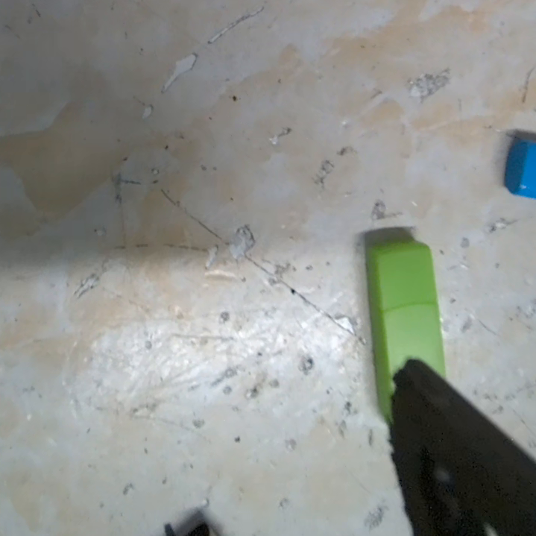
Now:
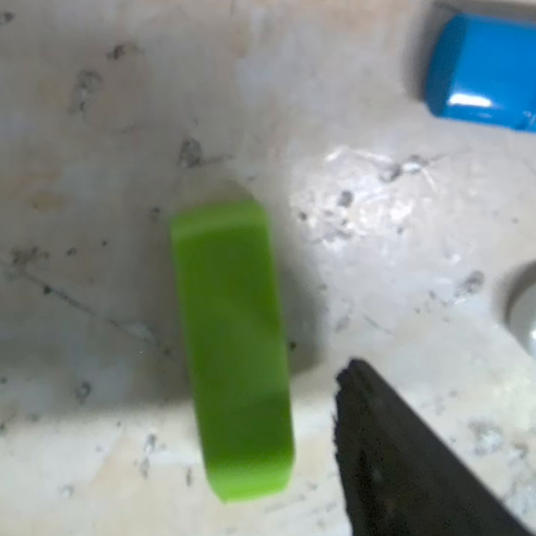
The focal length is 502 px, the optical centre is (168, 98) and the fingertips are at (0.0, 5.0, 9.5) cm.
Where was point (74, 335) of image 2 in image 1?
[306, 324]
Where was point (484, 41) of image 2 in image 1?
[535, 155]
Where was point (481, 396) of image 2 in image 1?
out of view
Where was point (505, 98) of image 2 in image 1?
out of view
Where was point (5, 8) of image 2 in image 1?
[288, 126]
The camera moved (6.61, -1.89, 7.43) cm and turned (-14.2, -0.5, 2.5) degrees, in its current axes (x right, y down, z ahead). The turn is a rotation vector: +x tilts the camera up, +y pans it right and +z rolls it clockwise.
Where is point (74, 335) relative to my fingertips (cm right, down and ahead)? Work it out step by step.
Match in image 1: (306, 324)
Lens distortion: small
Corrected for the turn = (306, 324) rotated by (14.2, 0.5, -2.5) degrees = (307, 182)
Disparity in x = 307 - 74 = 233 px
Pixels from centre = 307 - 168 = 139 px
Depth = (focal length * move right - pixels from centre * move ahead) / disparity = (502 * 6.61 - 139 * 7.43) / 233 = (3318.22 - 1032.77) / 233 = 2285.45 / 233 = 9.8 cm
Right of the camera: about -1.8 cm
Down from the camera: about 4.4 cm
Offset = (right, down, depth) - fingertips = (-1.8, 4.4, 9.8) - (0.0, 5.0, 9.5) = (-1.8, -0.6, 0.3) cm
Between the fingers? maybe
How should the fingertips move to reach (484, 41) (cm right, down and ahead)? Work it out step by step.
Match in image 1: (535, 155)
Lens distortion: small
Corrected for the turn = (535, 155) rotated by (14.2, 0.5, -2.5) degrees = (544, 13)
Disparity in x = 544 - 484 = 60 px
Pixels from centre = 544 - 168 = 376 px
Depth = (focal length * move right - pixels from centre * move ahead) / disparity = (502 * 6.61 - 376 * 7.43) / 60 = (3318.22 - 2793.68) / 60 = 524.54 / 60 = 8.7 cm
Right of the camera = (x - centre x) * depth / focal length = (484 - 168) * 8.7 / 502 = 5.5 cm
Down from the camera = (y - centre y) * depth / focal length = (41 - 98) * 8.7 / 502 = -1.0 cm
Offset = (right, down, depth) - fingertips = (5.5, -1.0, 8.7) - (0.0, 5.0, 9.5) = (5.5, -6.0, -0.8) cm
Between the fingers? no
